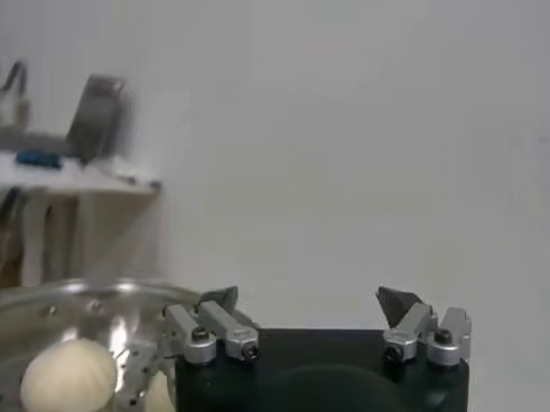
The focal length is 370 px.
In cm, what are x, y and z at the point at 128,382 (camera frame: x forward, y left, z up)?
(36.9, 14.6, -17.5)

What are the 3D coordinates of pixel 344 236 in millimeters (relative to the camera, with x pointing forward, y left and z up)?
(529, -101, -45)

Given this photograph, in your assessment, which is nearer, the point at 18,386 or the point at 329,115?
the point at 18,386

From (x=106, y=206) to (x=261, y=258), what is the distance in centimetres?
83.7

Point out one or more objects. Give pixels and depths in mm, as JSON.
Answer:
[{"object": "bun", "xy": [67, 375], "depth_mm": 315}]

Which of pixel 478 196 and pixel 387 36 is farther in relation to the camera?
pixel 387 36

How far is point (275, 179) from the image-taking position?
651 mm

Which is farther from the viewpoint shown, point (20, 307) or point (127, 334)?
point (127, 334)

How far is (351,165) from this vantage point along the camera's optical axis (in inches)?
20.73

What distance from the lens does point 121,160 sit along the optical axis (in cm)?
118.9

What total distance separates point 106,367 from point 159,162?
724 mm

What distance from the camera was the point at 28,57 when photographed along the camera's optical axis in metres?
1.735

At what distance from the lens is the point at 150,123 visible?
105.2 centimetres

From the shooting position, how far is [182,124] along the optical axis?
0.914 meters

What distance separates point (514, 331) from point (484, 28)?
32.9 centimetres

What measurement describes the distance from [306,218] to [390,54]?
26.9 cm

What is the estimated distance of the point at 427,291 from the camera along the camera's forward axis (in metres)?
0.431

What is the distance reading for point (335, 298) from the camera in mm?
536
